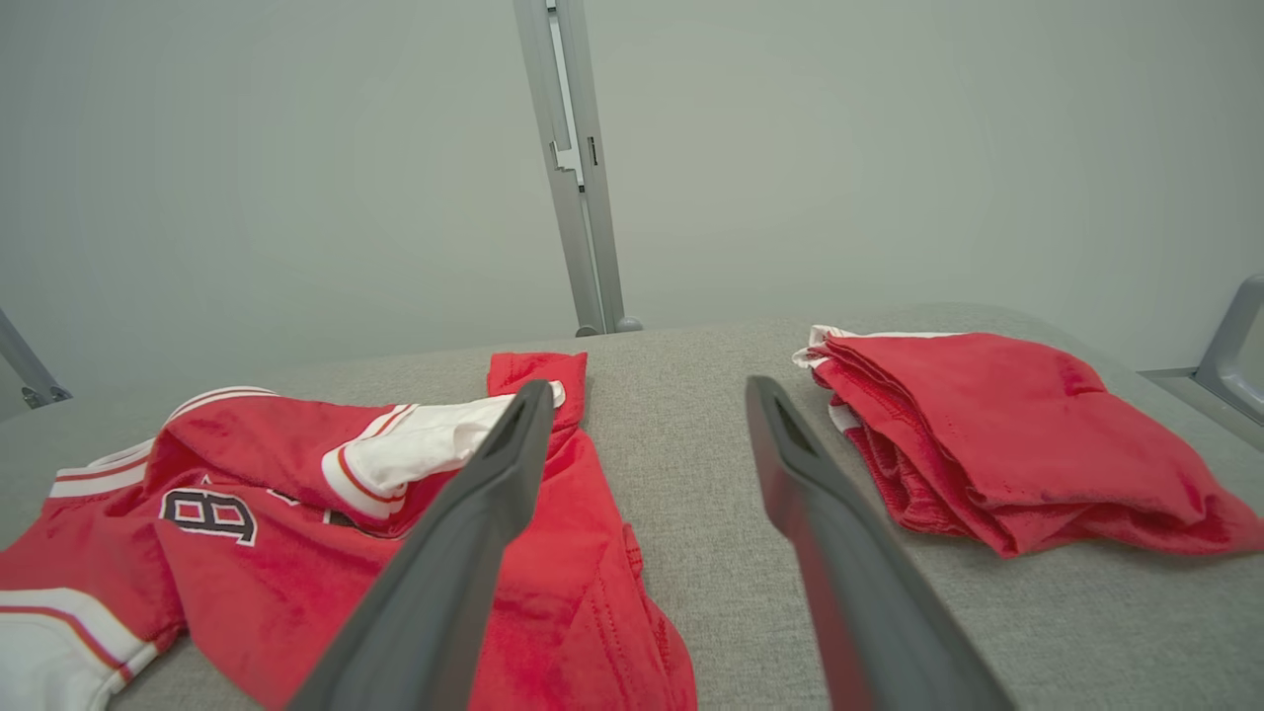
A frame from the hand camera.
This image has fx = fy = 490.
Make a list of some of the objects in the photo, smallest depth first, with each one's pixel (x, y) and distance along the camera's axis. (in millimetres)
- folded red cloth: [1016, 447], 216 mm
- red white jacket: [256, 521], 246 mm

